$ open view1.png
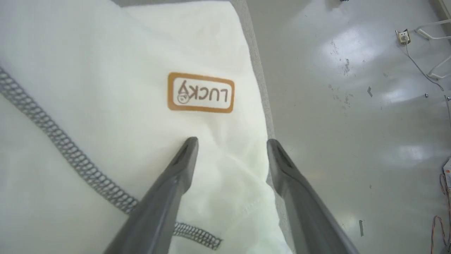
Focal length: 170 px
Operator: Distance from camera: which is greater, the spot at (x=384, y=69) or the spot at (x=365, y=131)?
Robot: The spot at (x=384, y=69) sits farther back.
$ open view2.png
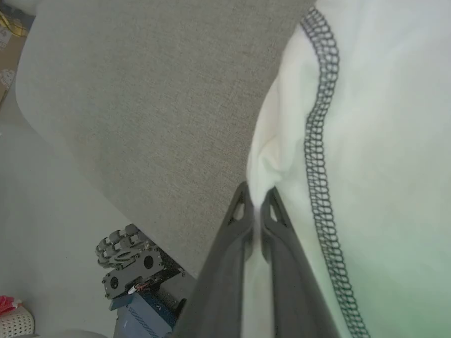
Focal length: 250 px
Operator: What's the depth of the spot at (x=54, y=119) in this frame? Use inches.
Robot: Close to 12.7in.
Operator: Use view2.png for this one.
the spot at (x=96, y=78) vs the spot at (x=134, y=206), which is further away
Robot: It's the spot at (x=96, y=78).
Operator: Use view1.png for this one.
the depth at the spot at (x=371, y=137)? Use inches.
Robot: 33.1in.
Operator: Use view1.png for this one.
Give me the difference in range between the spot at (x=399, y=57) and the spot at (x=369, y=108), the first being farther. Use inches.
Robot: About 9.3in further away.
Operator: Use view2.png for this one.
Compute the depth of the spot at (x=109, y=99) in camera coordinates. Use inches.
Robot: Somewhere near 10.3in.
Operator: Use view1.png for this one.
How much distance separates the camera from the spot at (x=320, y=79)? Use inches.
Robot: I'd say 29.8in.
